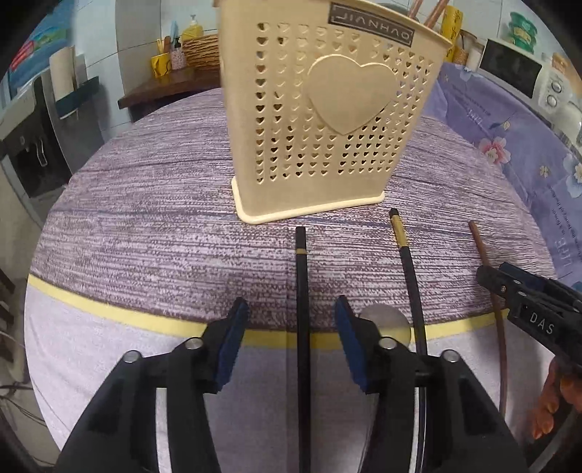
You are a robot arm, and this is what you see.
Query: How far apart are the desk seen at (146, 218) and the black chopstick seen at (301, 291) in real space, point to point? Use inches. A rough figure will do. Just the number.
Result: 6
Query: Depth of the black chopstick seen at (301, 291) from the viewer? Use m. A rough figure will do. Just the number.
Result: 0.14
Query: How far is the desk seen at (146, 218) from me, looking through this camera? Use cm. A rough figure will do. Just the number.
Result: 16
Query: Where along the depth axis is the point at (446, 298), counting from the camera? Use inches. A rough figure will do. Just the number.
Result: 5
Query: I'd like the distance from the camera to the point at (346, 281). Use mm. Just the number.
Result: 142
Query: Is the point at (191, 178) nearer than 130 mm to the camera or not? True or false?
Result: false
